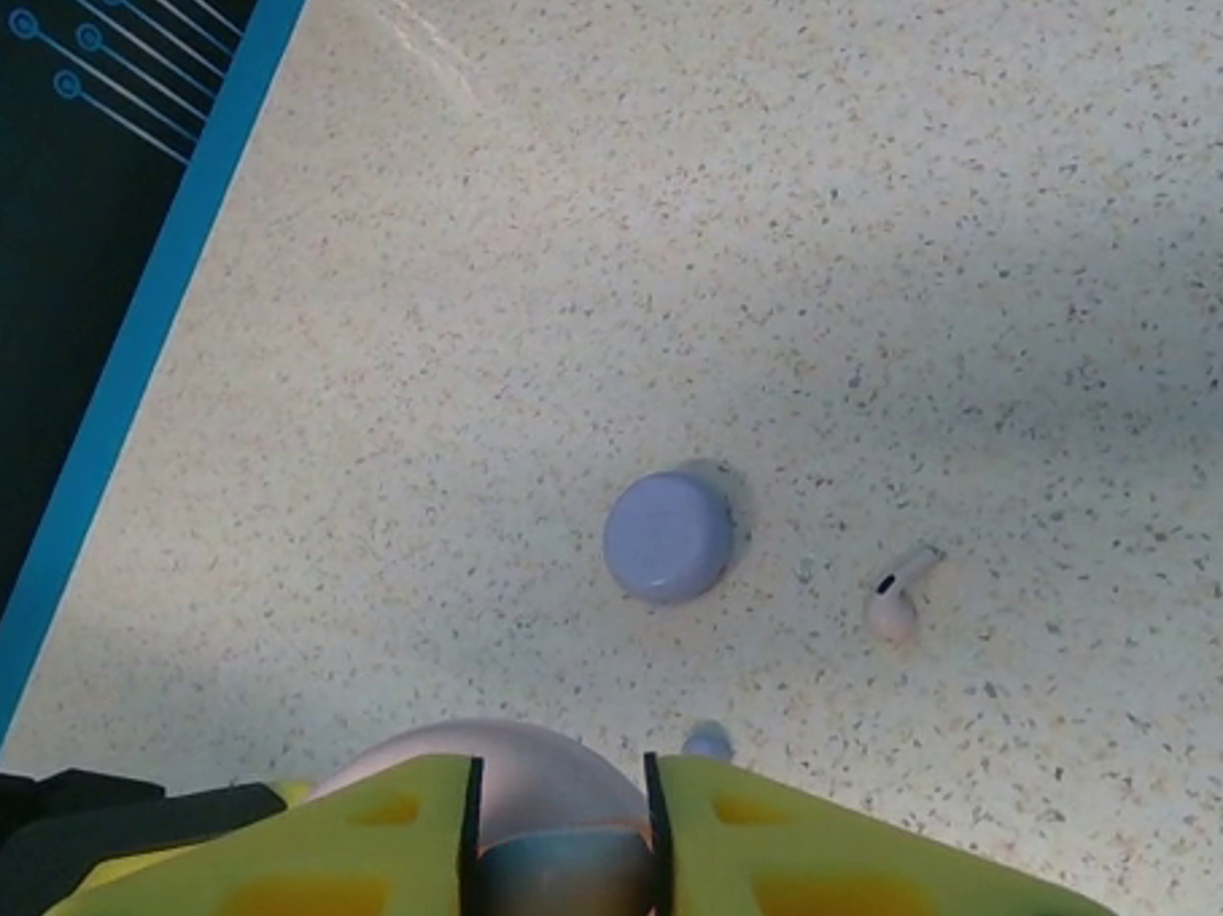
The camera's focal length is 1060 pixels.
Depth to the lilac disc, please.
(a) 1734 millimetres (b) 634 millimetres (c) 384 millimetres (d) 1049 millimetres
Answer: c
Check whether the width of the lilac disc is under 37 millimetres.
(a) Yes (b) No
Answer: b
